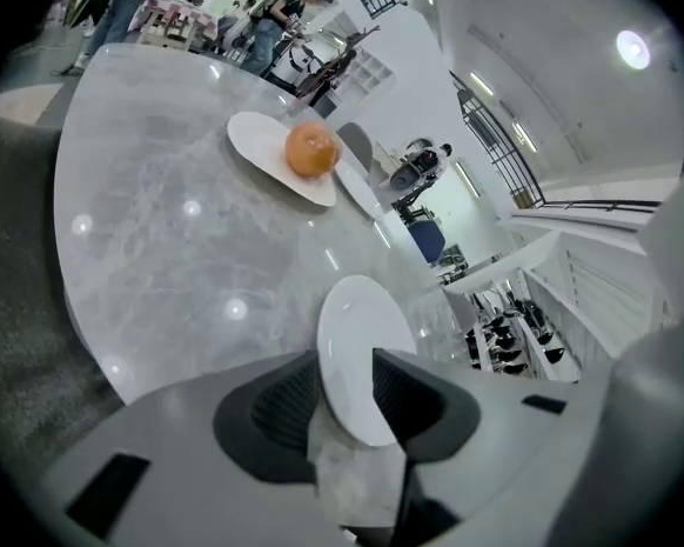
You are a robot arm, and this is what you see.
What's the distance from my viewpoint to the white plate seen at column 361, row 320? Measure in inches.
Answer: 6.3 in
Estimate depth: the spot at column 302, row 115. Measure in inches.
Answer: 13.4 in
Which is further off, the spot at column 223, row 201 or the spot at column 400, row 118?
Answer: The spot at column 400, row 118
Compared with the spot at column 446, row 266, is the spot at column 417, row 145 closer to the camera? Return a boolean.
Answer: True
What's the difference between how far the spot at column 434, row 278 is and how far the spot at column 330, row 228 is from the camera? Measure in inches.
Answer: 16.2 in
